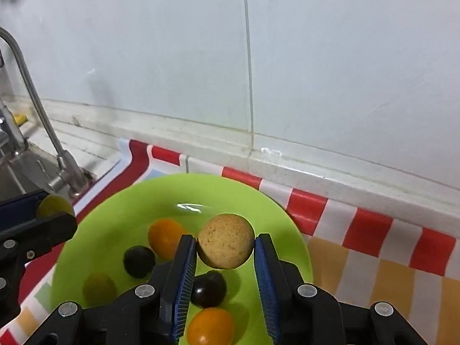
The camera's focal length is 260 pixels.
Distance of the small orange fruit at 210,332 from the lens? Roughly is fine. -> It's about 14 centimetres away.
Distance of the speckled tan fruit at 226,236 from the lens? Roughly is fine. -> It's about 11 centimetres away.
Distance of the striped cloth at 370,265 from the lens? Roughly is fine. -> It's about 19 centimetres away.
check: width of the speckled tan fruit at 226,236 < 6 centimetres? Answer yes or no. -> Yes
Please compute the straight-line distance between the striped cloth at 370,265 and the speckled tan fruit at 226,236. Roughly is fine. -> approx 16 centimetres
